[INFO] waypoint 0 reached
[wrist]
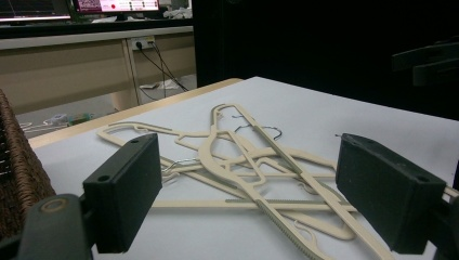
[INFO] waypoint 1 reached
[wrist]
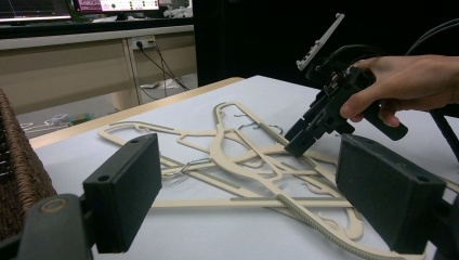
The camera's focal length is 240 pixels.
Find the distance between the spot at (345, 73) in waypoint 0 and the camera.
96.1 cm
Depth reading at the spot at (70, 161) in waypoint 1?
35.0 cm
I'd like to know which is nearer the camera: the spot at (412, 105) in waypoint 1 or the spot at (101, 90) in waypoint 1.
the spot at (412, 105) in waypoint 1
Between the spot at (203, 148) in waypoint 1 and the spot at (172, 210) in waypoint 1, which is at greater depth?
the spot at (203, 148) in waypoint 1
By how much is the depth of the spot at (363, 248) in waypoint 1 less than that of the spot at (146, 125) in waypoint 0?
22.9 cm
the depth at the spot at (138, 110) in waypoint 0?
56.9 cm
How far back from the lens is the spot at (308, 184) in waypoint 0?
30.1 cm
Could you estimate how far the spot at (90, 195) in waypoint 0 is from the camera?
6.5 cm
